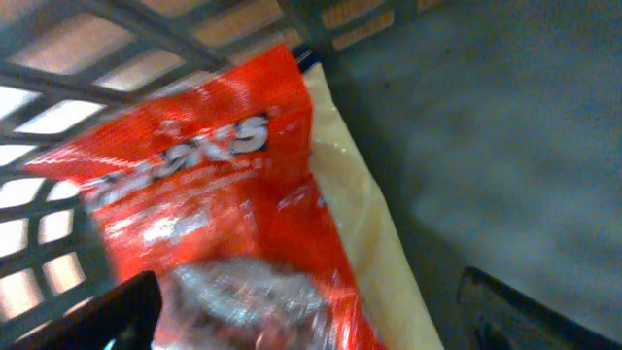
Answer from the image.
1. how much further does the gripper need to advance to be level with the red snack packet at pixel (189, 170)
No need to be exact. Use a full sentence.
Along the gripper's pointing direction, the red snack packet at pixel (189, 170) lies ahead of the fingertips by 6 centimetres.
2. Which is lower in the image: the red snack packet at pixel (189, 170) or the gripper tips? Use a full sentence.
The gripper tips are lower in the image.
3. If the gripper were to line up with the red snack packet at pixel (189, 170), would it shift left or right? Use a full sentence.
Relative to the end effector, the red snack packet at pixel (189, 170) falls on the left.
